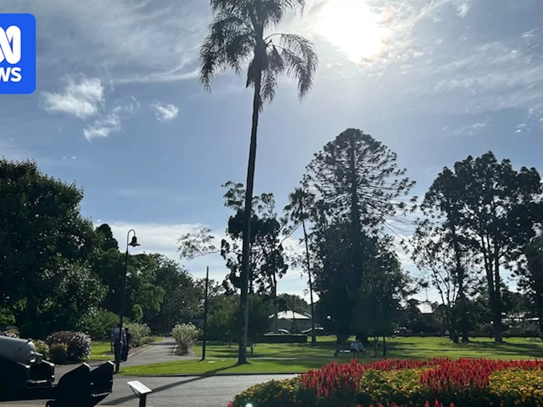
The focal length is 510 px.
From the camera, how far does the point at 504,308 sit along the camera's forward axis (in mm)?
53241

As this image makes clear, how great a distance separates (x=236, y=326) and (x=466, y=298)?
105 ft

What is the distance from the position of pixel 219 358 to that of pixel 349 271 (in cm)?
2412

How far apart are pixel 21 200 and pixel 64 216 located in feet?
8.72

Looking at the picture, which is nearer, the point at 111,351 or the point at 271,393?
the point at 271,393

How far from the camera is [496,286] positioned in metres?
53.5

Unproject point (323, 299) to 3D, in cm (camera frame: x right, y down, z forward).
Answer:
(548, 998, 5254)

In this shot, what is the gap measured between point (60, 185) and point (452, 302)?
43.8 meters

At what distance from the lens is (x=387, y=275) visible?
1274 inches

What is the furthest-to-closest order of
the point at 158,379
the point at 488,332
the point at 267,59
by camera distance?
the point at 488,332, the point at 267,59, the point at 158,379

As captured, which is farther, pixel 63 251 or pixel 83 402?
pixel 63 251

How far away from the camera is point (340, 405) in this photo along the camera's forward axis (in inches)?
321

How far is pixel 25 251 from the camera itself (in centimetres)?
2807

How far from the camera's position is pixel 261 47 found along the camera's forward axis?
25.1m

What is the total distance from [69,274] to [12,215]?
15.6ft

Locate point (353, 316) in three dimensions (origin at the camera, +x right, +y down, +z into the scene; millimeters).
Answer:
(6668, 9224, 40906)

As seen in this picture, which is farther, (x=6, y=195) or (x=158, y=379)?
(x=6, y=195)

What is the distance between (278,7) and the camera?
971 inches

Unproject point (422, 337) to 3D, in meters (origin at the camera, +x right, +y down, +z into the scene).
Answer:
(22.04, 19.55, 72.55)

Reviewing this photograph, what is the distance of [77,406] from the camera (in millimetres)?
5426

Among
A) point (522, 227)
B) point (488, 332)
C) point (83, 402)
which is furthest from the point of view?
point (488, 332)

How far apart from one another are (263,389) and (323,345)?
4253cm

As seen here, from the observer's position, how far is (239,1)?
24319 mm
